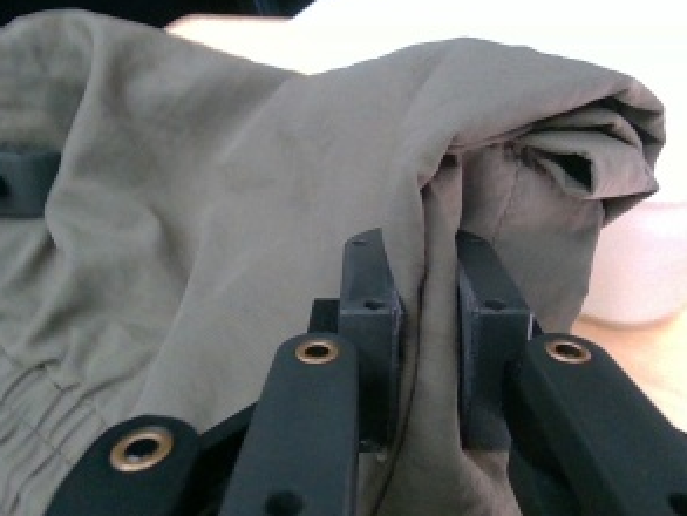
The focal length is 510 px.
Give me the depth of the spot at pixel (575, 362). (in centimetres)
approx. 6.7 centimetres
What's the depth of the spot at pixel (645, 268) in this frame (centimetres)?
approx. 20.2 centimetres
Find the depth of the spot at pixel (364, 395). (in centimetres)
approx. 7.8 centimetres
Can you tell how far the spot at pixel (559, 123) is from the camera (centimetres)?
approx. 9.8 centimetres
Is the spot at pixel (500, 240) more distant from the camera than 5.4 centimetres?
yes
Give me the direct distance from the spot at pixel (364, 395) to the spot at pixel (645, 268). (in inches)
approx. 6.8 inches
